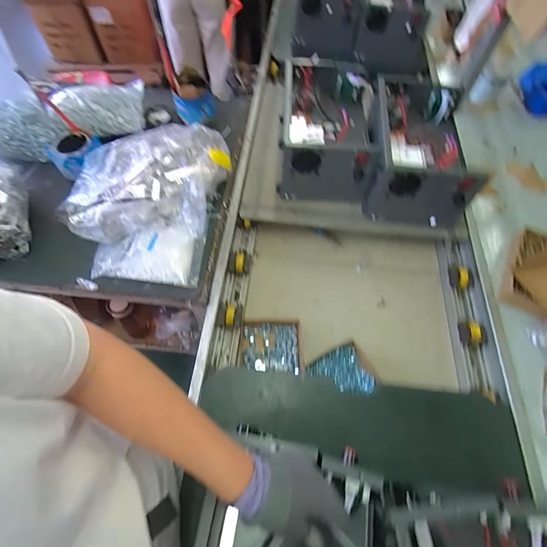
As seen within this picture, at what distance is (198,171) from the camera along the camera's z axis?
2.652ft

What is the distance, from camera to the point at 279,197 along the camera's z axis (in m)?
0.87

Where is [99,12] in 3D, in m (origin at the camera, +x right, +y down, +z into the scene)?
(-1.004, -1.502, 1.855)

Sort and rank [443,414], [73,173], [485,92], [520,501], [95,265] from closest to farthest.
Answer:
[520,501], [443,414], [95,265], [73,173], [485,92]

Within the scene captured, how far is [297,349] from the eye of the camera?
74.5cm

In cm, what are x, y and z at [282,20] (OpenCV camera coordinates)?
(3.4, -100.4, 127.7)

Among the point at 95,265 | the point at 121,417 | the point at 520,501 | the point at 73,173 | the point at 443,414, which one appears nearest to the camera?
the point at 121,417

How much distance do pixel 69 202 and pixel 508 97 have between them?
134.6 centimetres

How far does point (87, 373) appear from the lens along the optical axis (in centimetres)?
31.9

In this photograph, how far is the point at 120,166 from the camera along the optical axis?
0.77m

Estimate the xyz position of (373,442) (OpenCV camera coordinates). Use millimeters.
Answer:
(175, 297, 564)

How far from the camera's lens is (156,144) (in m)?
0.80

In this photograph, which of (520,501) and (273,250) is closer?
(520,501)

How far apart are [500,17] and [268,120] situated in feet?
2.22

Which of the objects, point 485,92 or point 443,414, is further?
point 485,92

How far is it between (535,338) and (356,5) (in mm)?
1162

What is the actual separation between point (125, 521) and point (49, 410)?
0.12 meters

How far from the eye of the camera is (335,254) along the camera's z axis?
88.1cm

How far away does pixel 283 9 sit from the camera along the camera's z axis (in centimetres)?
130.0

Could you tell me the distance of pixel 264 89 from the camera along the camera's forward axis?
3.606ft

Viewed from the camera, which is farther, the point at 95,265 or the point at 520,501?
the point at 95,265

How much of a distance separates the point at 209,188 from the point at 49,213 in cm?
48.3

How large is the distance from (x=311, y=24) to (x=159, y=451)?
1435mm
